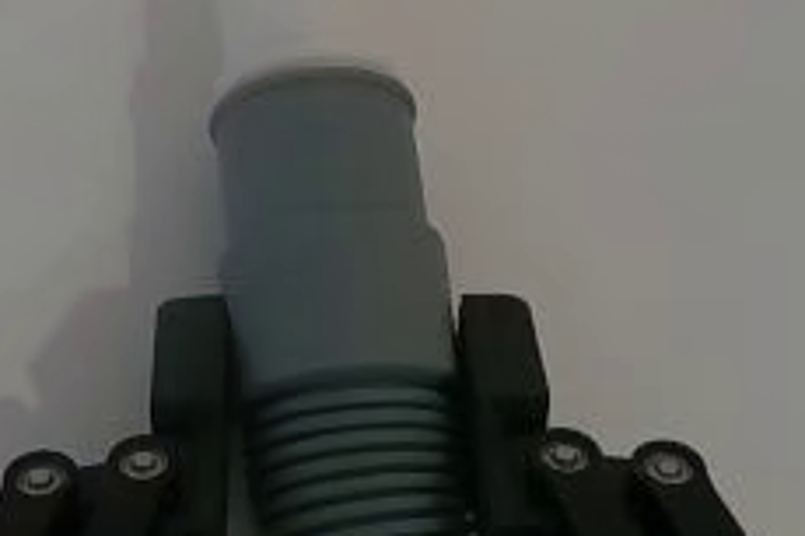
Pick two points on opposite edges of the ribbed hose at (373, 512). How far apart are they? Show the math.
Real size: about 2.3 cm
Edges: (259, 529), (463, 499)
Apparent size = sqrt((463 - 259)^2 + (529 - 499)^2) = 206 px
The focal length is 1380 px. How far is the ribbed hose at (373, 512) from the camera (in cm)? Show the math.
Distance = focal length * real size / apparent size = 1380 * 2.3 / 206 = 15.4 cm
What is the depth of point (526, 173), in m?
0.198
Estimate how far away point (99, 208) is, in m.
0.184
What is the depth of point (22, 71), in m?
0.190
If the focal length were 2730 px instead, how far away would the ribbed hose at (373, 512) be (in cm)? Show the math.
Distance = focal length * real size / apparent size = 2730 * 2.3 / 206 = 30.5 cm
